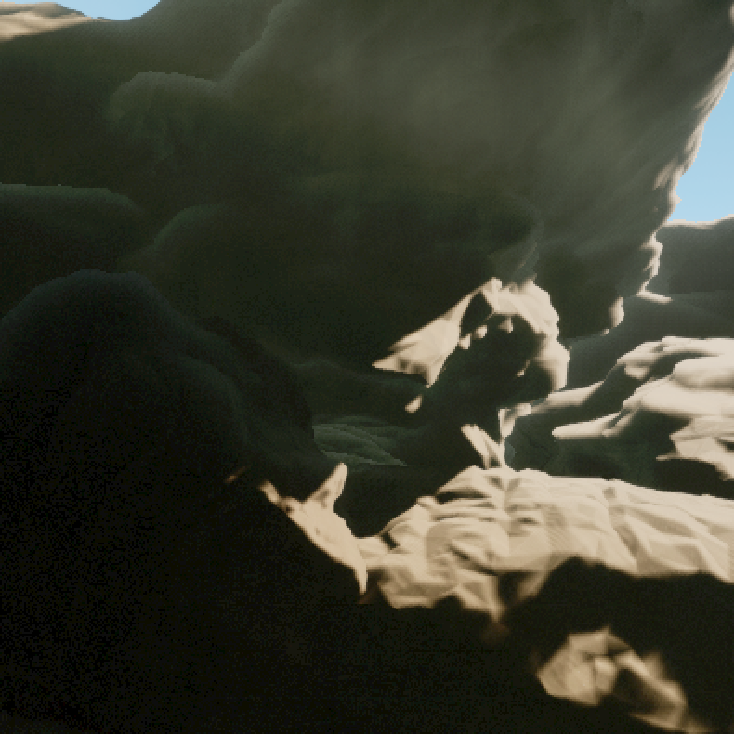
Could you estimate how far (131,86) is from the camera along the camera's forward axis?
24.7 meters

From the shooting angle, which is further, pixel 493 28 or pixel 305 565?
pixel 493 28

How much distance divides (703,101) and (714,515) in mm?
20943

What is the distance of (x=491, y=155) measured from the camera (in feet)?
68.8

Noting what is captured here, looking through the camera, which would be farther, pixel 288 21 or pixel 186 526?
pixel 288 21

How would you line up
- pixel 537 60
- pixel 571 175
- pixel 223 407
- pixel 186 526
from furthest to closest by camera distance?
pixel 571 175 > pixel 537 60 > pixel 186 526 > pixel 223 407

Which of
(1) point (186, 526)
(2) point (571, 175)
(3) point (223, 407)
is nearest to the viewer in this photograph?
(3) point (223, 407)

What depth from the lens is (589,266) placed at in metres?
33.0

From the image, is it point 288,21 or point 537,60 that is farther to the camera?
point 288,21

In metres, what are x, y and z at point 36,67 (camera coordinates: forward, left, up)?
(28.41, 15.46, 14.04)

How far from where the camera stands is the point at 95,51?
29780 mm

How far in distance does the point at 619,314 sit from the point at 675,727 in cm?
2488

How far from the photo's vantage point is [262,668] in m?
13.2

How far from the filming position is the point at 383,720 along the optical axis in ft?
43.3

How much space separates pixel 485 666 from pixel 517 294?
42.8 ft

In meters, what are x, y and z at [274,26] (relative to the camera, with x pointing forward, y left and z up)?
(23.37, 3.61, 13.34)

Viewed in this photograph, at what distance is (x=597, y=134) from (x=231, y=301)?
60.9ft

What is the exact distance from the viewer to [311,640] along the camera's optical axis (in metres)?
13.4

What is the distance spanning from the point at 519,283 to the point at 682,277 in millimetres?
38091

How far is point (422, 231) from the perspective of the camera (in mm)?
18068

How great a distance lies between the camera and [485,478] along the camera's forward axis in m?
17.7

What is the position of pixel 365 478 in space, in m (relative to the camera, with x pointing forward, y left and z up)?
(18.76, 0.03, -3.50)

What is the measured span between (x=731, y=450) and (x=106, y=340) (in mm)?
18181
